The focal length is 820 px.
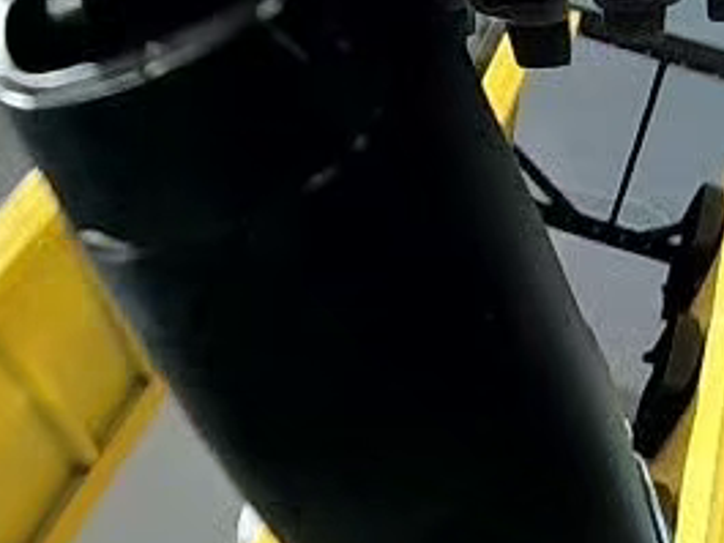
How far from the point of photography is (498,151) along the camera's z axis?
0.202ft

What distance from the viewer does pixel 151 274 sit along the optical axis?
5.9cm

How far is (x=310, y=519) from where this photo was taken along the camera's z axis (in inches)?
2.63

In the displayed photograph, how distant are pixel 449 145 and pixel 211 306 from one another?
0.063 feet

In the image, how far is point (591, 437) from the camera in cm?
6.6

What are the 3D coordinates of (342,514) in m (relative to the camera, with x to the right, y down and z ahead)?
(-0.001, 0.019, 0.066)

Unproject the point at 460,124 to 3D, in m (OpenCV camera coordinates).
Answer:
(0.007, -0.011, 0.058)

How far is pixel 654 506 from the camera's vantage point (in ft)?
0.254

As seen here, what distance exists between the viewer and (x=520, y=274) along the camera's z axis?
62 millimetres

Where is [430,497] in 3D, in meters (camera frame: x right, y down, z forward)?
(0.005, 0.017, 0.064)

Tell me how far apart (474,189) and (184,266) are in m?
0.020

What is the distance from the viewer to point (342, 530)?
0.218 feet

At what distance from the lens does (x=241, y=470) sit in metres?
0.067

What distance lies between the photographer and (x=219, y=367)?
0.061 metres
